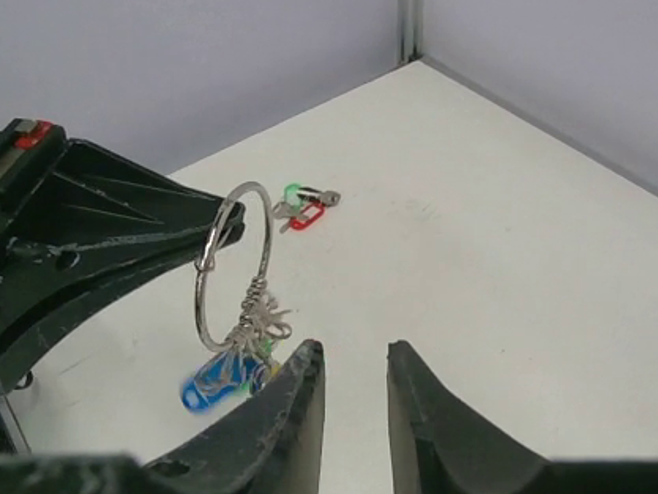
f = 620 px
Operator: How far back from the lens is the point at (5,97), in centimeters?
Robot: 70.1 centimeters
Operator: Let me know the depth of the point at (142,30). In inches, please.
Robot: 29.5 inches
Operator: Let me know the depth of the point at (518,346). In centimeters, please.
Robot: 58.0 centimeters
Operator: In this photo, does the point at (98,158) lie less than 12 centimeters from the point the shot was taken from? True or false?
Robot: False
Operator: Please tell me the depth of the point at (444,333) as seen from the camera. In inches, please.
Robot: 23.5 inches
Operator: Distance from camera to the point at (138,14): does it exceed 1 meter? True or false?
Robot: False
